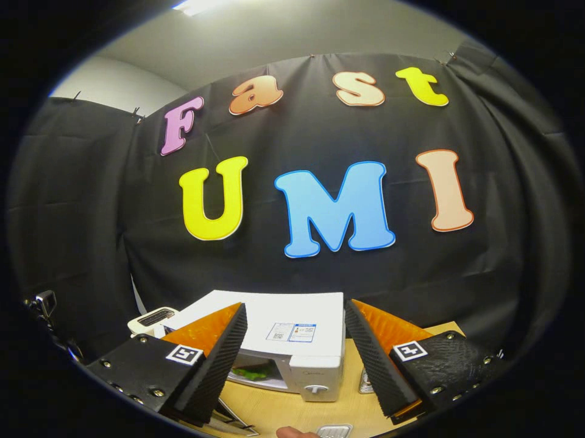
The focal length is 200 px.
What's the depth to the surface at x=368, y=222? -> The surface at x=368, y=222 sits about 56 cm away.
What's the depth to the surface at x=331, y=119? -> The surface at x=331, y=119 sits about 57 cm away.
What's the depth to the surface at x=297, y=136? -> The surface at x=297, y=136 sits about 60 cm away.
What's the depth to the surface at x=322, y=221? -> The surface at x=322, y=221 sits about 59 cm away.
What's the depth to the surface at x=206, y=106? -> The surface at x=206, y=106 sits about 67 cm away.
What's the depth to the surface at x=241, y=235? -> The surface at x=241, y=235 sits about 64 cm away.
